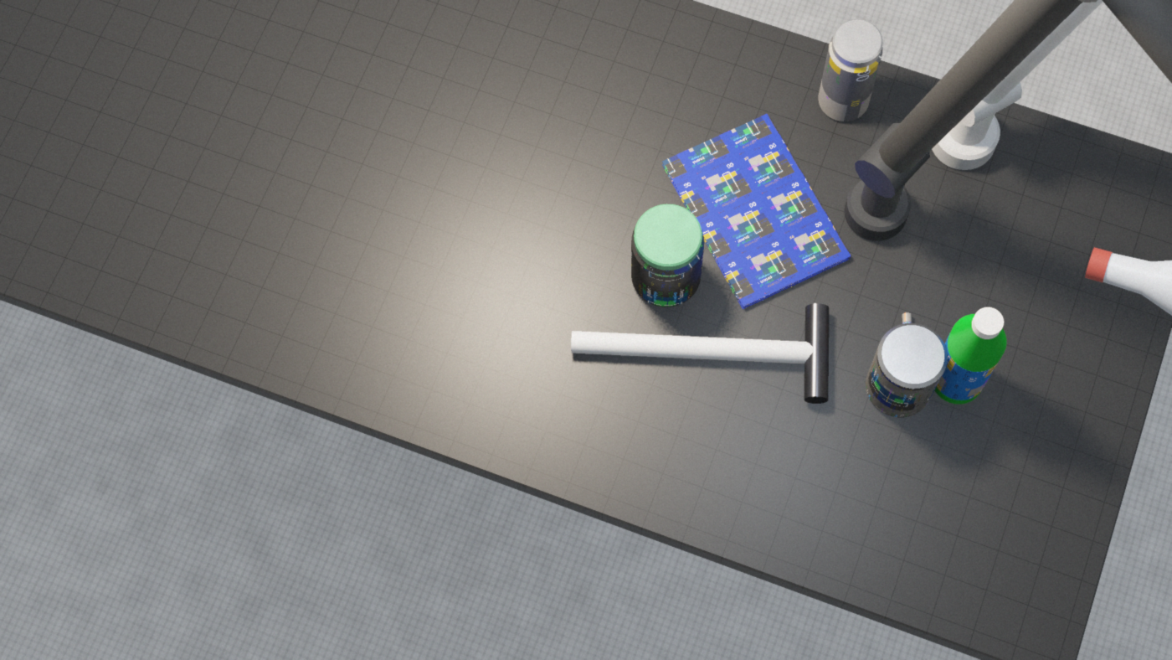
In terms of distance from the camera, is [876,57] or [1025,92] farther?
[1025,92]

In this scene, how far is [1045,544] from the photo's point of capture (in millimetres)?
1919

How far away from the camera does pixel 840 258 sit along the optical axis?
2.030 metres

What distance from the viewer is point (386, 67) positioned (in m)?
2.140

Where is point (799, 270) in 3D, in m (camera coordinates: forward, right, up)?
(2.027, 0.244, 0.068)

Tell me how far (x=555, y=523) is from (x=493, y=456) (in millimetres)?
906

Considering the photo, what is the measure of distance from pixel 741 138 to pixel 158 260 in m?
0.695

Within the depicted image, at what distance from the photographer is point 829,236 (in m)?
2.040

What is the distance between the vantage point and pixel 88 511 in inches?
113.37

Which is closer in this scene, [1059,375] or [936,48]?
[1059,375]

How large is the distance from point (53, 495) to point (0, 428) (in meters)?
0.153

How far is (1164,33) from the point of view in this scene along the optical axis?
1.388 m

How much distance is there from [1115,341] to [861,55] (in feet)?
1.416

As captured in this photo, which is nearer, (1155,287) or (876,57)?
(1155,287)

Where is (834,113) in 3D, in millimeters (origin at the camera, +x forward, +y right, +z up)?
(2083, 292, 255)

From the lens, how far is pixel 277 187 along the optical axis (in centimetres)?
208.8

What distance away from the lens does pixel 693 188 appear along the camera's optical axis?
206.5 centimetres

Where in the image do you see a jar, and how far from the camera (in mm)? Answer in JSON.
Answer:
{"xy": [666, 255], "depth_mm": 1914}
